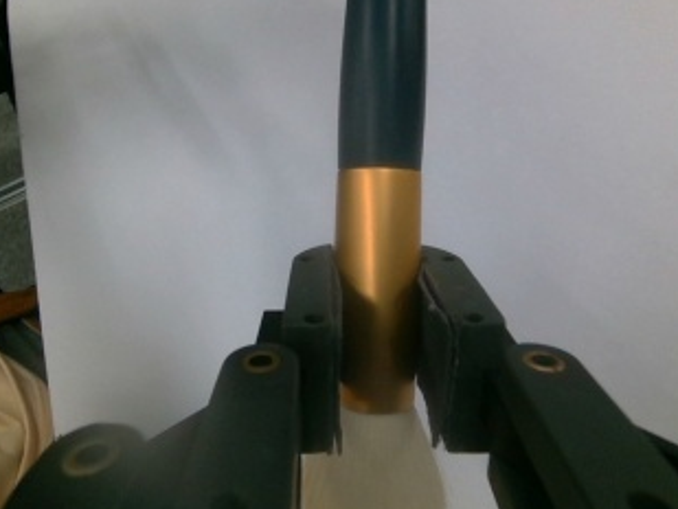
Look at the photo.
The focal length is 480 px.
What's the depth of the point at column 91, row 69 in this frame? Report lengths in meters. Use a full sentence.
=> From the lens, the point at column 91, row 69 is about 0.333 m away.
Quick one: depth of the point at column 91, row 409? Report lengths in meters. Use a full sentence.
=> The distance from the camera to the point at column 91, row 409 is 0.201 m.
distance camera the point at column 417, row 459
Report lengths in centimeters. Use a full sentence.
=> The point at column 417, row 459 lies at roughly 15.2 cm from the camera.
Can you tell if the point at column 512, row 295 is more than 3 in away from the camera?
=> Yes
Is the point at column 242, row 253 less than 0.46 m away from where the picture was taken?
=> Yes
